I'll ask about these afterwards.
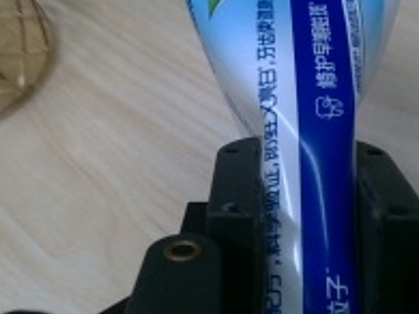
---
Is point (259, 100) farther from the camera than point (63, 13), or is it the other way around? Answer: point (63, 13)
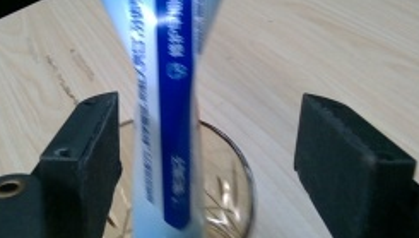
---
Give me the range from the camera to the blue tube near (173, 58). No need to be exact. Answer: approximately 97 millimetres
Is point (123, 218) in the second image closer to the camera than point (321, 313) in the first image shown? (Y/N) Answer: N
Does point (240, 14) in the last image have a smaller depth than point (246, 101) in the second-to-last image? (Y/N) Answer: N
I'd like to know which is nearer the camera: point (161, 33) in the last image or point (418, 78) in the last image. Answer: point (161, 33) in the last image
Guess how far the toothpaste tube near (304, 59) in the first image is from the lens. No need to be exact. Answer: approximately 87 millimetres
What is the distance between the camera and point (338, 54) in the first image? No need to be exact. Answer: approximately 87 millimetres
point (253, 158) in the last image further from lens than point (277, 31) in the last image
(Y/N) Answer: N
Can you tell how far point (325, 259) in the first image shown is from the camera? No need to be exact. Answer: approximately 81 millimetres
